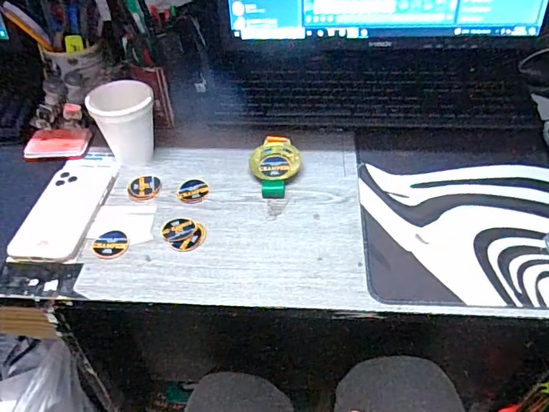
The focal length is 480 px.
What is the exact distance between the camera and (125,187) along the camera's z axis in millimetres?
590

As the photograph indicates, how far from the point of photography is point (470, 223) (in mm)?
522

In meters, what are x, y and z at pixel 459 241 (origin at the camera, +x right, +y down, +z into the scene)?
(0.197, 0.038, 0.505)

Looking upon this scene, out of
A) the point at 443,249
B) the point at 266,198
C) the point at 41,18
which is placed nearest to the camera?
the point at 443,249

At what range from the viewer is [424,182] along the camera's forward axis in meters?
0.581

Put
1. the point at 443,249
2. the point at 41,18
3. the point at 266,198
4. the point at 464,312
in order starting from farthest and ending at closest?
the point at 41,18
the point at 266,198
the point at 443,249
the point at 464,312

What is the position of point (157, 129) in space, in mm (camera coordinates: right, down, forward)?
(-160, -105, 654)

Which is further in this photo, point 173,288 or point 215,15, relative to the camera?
point 215,15

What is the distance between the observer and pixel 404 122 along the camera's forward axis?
0.668 m

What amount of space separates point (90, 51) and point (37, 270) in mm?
340

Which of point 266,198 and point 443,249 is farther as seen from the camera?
point 266,198

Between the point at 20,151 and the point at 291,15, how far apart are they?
1.343 ft

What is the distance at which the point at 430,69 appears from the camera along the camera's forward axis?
2.210 ft

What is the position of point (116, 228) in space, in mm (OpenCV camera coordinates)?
(-179, 25, 540)

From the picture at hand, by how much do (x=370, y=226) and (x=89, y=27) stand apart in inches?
18.78

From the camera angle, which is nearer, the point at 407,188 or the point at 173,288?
the point at 173,288

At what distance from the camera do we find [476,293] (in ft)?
1.504

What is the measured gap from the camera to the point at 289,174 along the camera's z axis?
0.587 m

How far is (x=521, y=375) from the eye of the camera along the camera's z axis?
23.74 inches

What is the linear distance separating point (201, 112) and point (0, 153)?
271 mm

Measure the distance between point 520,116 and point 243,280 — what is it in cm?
44.3

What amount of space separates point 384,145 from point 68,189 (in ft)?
1.364

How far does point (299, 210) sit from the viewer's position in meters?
0.558
